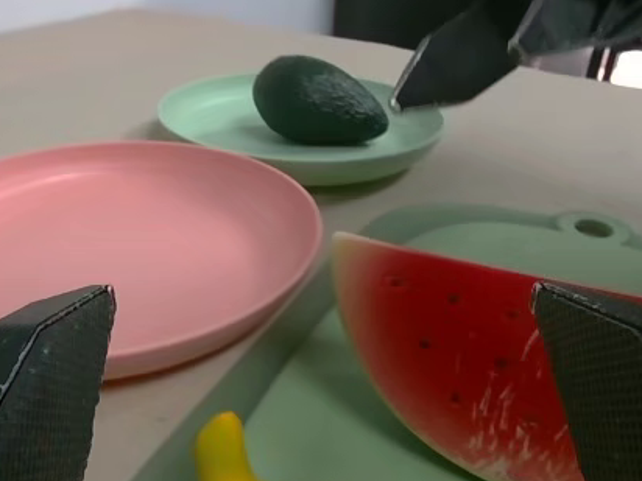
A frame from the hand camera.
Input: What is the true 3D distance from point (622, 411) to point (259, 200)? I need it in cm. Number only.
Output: 24
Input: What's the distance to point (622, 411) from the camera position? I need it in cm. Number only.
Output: 8
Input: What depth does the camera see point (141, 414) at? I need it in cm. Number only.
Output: 20
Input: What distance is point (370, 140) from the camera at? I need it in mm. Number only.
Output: 417
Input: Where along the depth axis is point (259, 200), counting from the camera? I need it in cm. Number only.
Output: 31
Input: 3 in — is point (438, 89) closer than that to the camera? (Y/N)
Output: N
